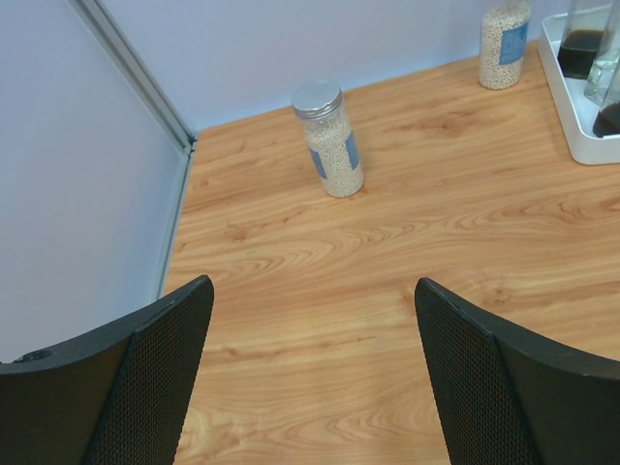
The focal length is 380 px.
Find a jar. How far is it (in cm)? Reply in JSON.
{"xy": [320, 108], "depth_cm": 41.4}
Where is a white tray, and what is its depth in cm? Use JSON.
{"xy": [582, 144], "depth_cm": 43.0}
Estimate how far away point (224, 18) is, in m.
0.580
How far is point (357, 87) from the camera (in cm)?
66.3
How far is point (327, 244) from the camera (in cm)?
48.8
